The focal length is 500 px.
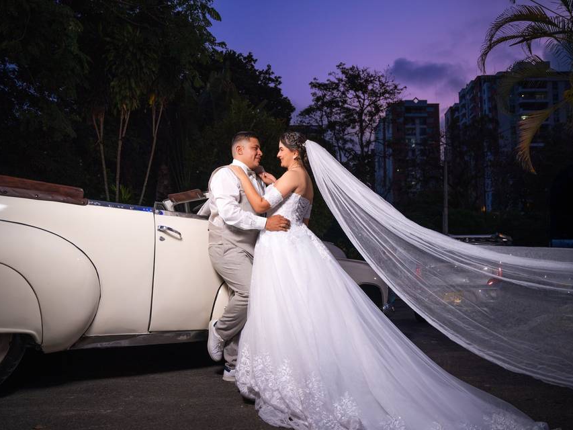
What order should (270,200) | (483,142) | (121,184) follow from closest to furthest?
1. (270,200)
2. (121,184)
3. (483,142)

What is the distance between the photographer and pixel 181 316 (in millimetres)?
4002

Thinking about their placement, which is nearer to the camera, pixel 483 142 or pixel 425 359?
pixel 425 359

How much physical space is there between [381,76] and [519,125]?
76.6ft

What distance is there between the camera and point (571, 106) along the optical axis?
11.3 metres

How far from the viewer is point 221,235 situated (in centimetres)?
403

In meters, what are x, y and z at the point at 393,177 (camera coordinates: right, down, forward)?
(8.06, -2.80, 37.64)

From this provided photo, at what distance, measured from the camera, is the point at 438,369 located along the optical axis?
3.43m

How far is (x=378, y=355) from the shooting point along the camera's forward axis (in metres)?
3.34

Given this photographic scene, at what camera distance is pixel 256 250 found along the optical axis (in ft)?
12.8

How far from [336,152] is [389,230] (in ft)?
95.2

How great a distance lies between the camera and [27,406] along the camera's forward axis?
3.34 meters

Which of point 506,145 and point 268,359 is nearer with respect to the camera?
point 268,359

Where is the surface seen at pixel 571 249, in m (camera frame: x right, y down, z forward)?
(1.95, 0.24, 3.44)

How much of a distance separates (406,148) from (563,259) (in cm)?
3607

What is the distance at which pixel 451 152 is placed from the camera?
40.0 m

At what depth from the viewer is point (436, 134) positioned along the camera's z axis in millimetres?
40476

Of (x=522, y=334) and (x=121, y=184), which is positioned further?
(x=121, y=184)

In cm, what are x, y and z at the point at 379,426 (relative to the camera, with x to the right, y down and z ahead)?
(53, 121, 288)

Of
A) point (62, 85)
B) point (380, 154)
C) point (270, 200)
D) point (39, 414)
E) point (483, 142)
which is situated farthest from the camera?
point (483, 142)

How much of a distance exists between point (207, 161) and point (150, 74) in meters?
8.22

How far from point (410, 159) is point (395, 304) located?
92.9 ft

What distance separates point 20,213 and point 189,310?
1.43 m
